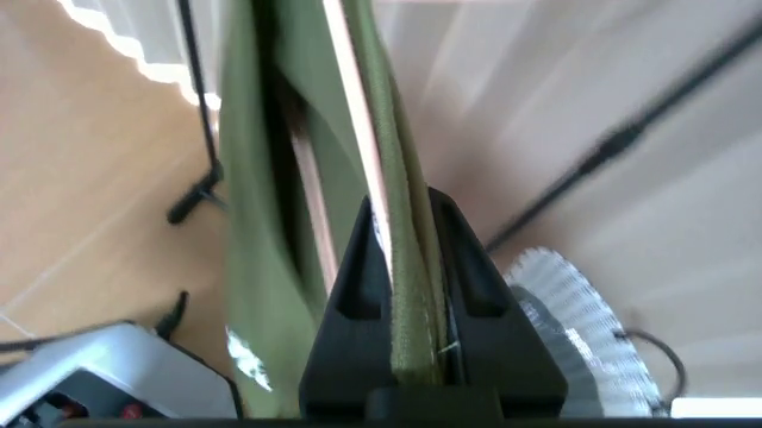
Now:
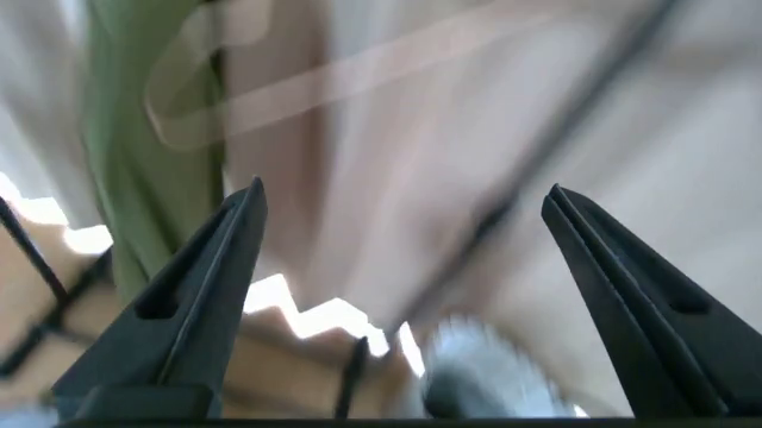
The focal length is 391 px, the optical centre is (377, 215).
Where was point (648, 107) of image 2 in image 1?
out of view
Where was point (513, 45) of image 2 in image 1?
out of view
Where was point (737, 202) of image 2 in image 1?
out of view
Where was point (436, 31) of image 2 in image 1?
out of view
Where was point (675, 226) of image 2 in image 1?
out of view
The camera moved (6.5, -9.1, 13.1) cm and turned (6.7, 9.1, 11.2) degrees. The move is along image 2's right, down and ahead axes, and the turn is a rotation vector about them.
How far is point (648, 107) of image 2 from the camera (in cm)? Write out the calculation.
Match in image 1: out of view, so can't triangulate
Depth ≈ 50.9 cm
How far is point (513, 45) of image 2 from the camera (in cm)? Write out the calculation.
Match in image 1: out of view, so can't triangulate
Depth ≈ 47.6 cm
